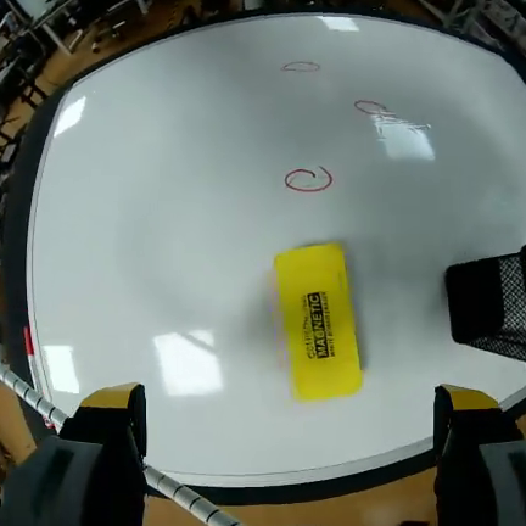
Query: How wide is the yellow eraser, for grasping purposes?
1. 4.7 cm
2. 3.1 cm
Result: 1.
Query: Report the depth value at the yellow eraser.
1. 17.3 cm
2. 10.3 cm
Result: 1.
